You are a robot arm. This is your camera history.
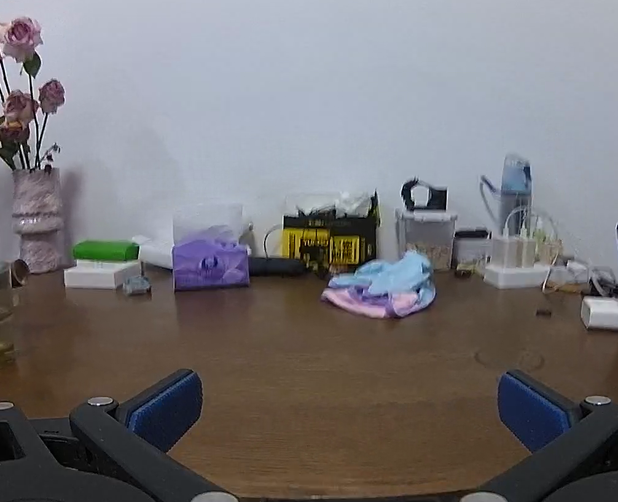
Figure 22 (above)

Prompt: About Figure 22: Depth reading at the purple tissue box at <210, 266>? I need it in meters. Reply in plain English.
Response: 0.772 meters, roughly.

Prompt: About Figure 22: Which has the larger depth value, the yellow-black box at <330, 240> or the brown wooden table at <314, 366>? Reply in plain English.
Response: Probably the yellow-black box.

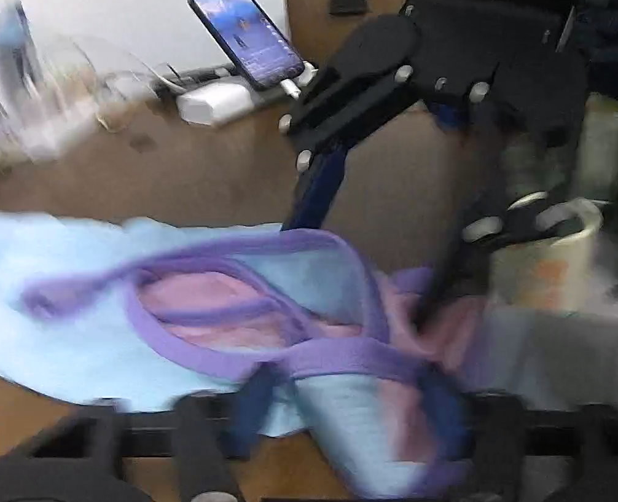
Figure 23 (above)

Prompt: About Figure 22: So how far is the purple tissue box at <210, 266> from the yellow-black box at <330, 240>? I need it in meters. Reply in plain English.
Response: I'd say 0.267 meters.

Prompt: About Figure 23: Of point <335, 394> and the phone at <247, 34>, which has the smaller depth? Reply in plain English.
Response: It looks like point <335, 394> is nearer.

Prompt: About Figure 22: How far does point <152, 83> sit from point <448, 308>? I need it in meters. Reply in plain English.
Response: Approximately 0.818 meters.

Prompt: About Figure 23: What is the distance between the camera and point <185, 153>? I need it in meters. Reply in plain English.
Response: Roughly 0.367 meters.

